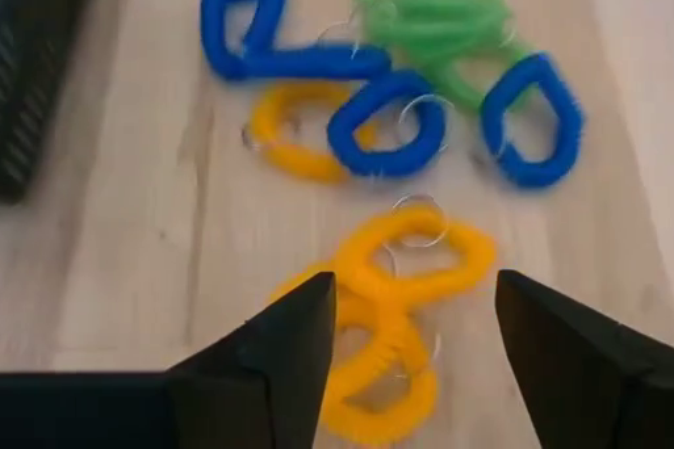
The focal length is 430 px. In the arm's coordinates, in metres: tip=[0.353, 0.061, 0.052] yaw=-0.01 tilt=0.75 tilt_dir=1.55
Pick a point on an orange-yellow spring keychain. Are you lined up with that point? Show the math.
Orange-yellow spring keychain: at (377, 296)
Spot straight below the gripper: (400, 314)
Gap right in the picture: about -0.007 m
Gap up in the picture: about 0.006 m
Picture right, in the arm's axes = (cos(yaw), sin(yaw)) = (cos(-0.01), sin(-0.01)) = (1.000, -0.010)
Picture up, in the arm's axes = (-sin(yaw), cos(yaw)) = (0.010, 1.000)
Move = gap right * picture right + gap up * picture up = -0.007 * (1.000, -0.010) + 0.006 * (0.010, 1.000) = (-0.007, 0.006) m
Target = tip + move = (0.353, 0.061) + (-0.007, 0.006) = (0.346, 0.067) m
Length of the move = sqrt((-0.007)^2 + 0.006^2) = 0.009 m
Lined up (within 0.02 m)? 0.009 < 0.02, so yes
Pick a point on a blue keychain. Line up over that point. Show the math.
Blue keychain: at (530, 173)
Spot straight below the gripper: (400, 314)
Gap right in the picture: about 0.055 m
Gap up in the picture: about 0.059 m
Picture right, in the arm's axes = (cos(yaw), sin(yaw)) = (cos(-0.01), sin(-0.01)) = (1.000, -0.010)
Picture up, in the arm's axes = (-sin(yaw), cos(yaw)) = (0.010, 1.000)
Move = gap right * picture right + gap up * picture up = 0.055 * (1.000, -0.010) + 0.059 * (0.010, 1.000) = (0.056, 0.058) m
Target = tip + move = (0.353, 0.061) + (0.056, 0.058) = (0.409, 0.119) m
Length of the move = sqrt(0.056^2 + 0.058^2) = 0.081 m
Lined up to begin with (within 0.02 m)? 0.081 >= 0.02, so no
